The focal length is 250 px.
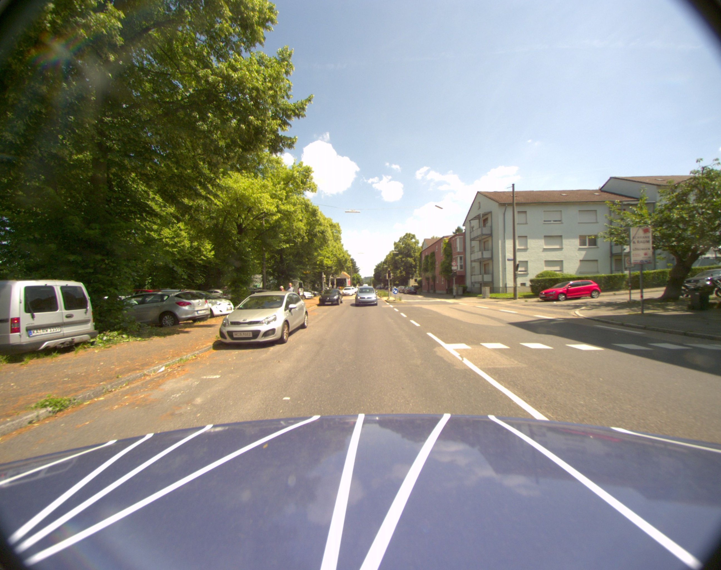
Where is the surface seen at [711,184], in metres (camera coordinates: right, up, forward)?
(16.67, 4.91, 12.06)

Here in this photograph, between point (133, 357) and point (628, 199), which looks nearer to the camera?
point (133, 357)

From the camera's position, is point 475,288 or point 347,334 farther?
point 475,288

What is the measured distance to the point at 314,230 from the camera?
77.6ft

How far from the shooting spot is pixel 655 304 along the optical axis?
43.2 ft

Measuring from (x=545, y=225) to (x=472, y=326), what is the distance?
25.6m

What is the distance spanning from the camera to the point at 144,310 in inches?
379

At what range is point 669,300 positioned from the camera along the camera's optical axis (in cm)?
1395

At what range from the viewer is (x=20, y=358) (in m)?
4.86

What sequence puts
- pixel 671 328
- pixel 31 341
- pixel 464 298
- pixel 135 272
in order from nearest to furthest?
pixel 31 341 → pixel 135 272 → pixel 671 328 → pixel 464 298

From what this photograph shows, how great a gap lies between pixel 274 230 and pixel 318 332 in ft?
36.7

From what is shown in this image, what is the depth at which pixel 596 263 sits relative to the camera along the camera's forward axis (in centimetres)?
2803

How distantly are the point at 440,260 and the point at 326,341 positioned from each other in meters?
38.5

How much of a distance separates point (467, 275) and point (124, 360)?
37.2m

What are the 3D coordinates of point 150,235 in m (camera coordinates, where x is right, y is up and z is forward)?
(-6.96, 1.73, 8.35)

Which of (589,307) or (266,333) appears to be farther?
(589,307)

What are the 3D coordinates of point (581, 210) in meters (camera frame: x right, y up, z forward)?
(24.30, 8.52, 28.02)

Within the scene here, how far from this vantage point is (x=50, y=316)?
5680mm

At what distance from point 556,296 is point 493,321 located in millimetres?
11704

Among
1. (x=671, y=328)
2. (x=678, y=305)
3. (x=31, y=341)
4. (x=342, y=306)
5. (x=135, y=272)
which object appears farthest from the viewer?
(x=342, y=306)

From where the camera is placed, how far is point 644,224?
12992mm

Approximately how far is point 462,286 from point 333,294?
19112 millimetres

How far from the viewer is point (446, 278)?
4030 centimetres
